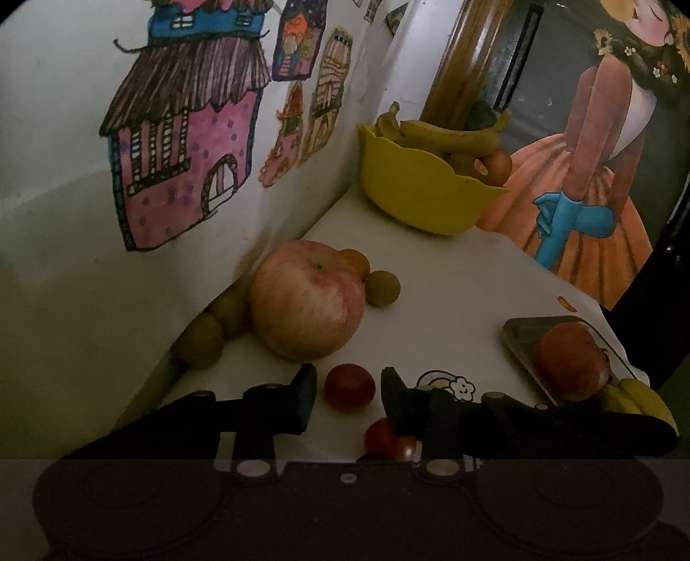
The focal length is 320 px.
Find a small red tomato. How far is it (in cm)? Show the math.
Position in the image: (349, 385)
Edge pixels: (349, 364), (349, 412)
Span in the image = 412 − 364 = 48 px
Physical span ≈ 2.5 cm
Depth = focal length × physical span ÷ span in the image = 320 × 2.5 ÷ 48 = 16.7 cm
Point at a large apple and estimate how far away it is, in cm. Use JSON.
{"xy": [307, 299], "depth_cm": 15.1}
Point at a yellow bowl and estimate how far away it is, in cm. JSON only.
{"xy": [414, 194], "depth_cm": 35.4}
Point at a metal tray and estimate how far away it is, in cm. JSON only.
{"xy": [524, 335], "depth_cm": 27.5}
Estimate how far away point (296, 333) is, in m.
0.154
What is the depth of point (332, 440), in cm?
14.9
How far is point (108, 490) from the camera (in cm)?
4.2
